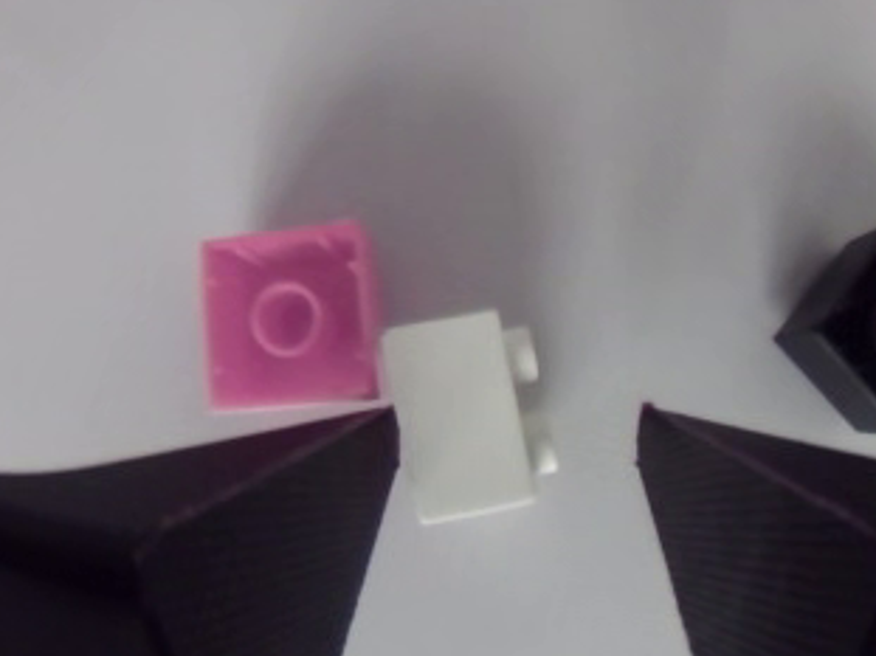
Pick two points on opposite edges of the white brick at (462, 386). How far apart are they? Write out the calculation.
Physical span: about 3.2 cm
Endpoints: (449, 316), (488, 512)
Span in pixels = sqrt((488 - 449)^2 + (512 - 316)^2) = 200 px
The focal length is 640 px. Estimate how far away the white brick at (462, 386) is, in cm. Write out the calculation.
Depth = focal length * physical span / span in pixels = 640 * 3.2 / 200 = 10.2 cm
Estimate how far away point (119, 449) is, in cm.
11.9
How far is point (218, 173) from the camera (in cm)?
13.3
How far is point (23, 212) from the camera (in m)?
0.128
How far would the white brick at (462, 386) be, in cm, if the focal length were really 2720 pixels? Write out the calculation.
Depth = focal length * physical span / span in pixels = 2720 * 3.2 / 200 = 43.5 cm
